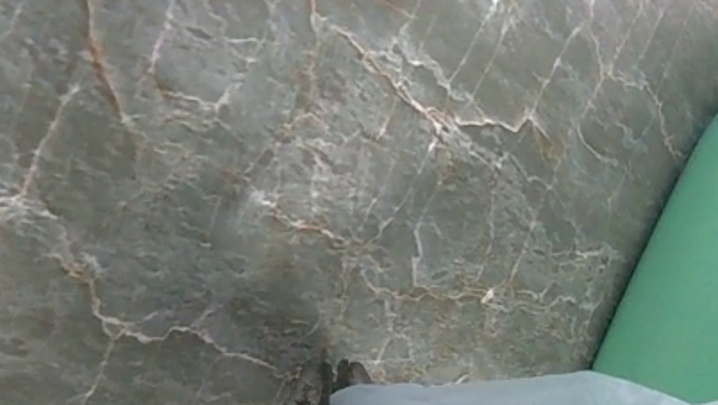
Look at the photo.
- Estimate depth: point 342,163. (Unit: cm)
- I'd say 13.9cm.
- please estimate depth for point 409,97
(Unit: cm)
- It's about 14.3cm away.
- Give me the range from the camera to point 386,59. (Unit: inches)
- Maybe 5.4in.
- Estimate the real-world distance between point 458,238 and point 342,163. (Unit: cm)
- The distance is about 3.4cm.
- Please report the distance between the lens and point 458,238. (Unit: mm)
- About 159mm from the camera.
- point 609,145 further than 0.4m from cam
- No.
